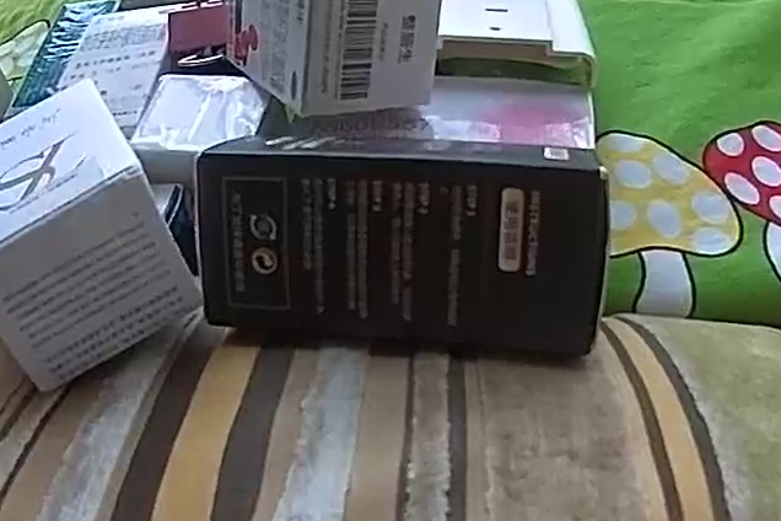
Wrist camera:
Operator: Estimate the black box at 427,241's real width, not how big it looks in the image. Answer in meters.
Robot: 0.040 m.
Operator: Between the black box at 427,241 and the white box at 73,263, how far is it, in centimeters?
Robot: 7.1 cm.
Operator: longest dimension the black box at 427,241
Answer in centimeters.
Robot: 8.3 cm.
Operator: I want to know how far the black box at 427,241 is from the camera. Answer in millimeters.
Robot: 147 mm.
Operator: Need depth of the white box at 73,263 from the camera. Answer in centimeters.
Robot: 14.0 cm.
